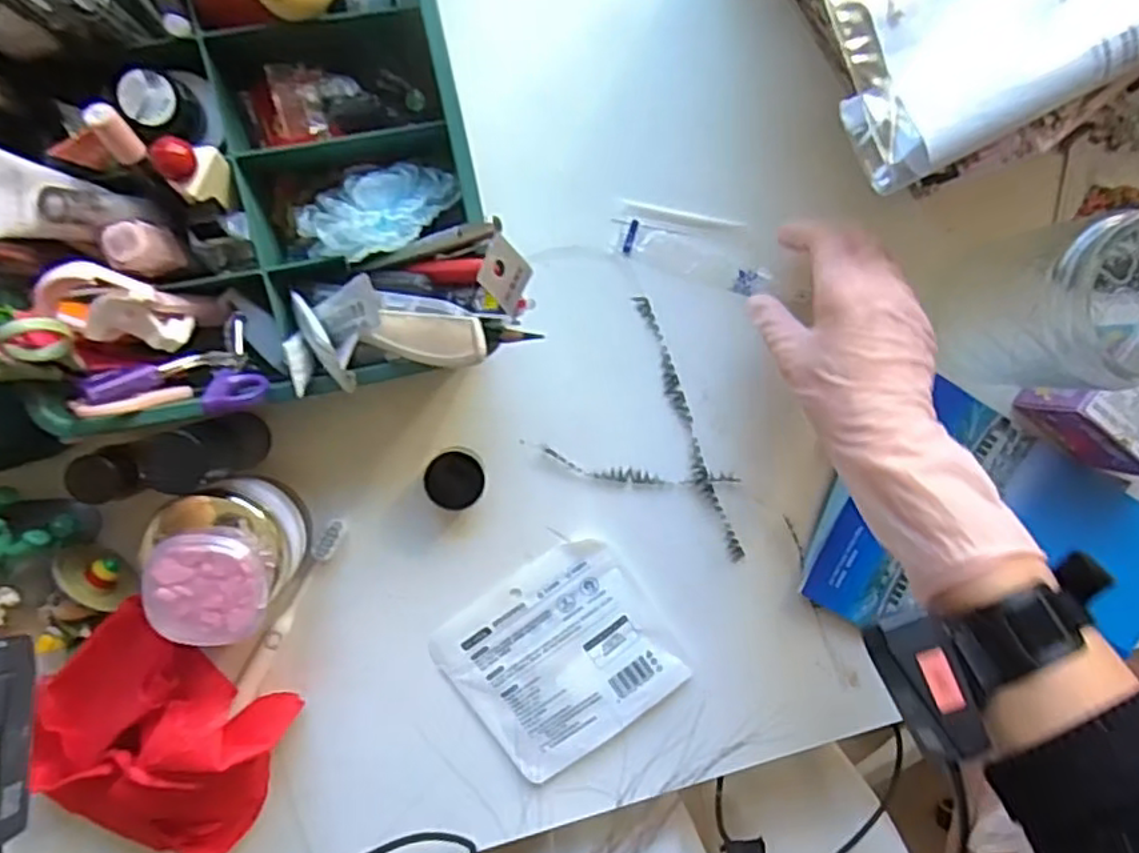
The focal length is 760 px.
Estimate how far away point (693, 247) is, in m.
0.48
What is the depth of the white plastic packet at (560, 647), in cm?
50.0
